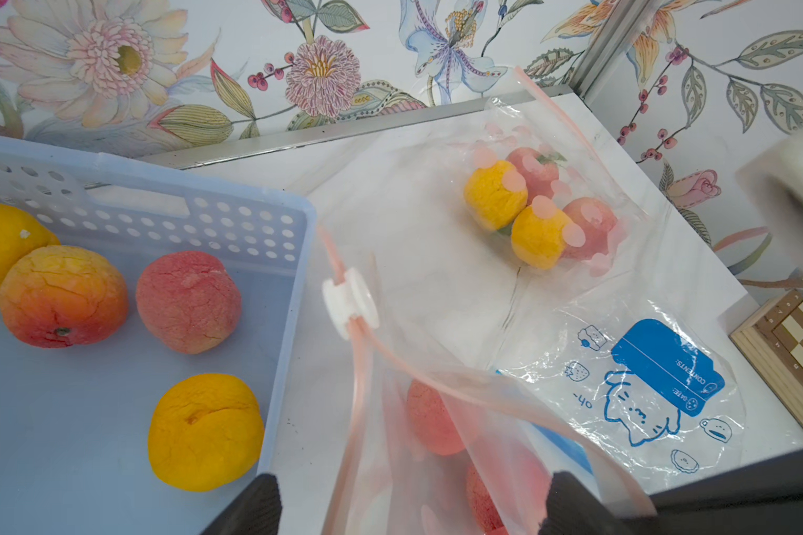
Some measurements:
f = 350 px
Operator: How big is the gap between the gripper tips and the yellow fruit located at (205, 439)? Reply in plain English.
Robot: Distance from the fingertips to the yellow fruit located at (205, 439): 16.2 cm.
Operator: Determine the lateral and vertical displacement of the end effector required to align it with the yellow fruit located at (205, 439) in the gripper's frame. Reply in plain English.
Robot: To center the yellow fruit located at (205, 439) on the tool axis, the gripper moves 12.0 cm to the left and 7.1 cm down.
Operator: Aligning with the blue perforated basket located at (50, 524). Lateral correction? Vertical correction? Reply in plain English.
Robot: Getting the TCP in line with the blue perforated basket takes 21.8 cm to the left and 12.2 cm down.
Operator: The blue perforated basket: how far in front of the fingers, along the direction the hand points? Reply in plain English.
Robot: Along the gripper's pointing direction, the blue perforated basket lies ahead of the fingertips by 6.8 cm.
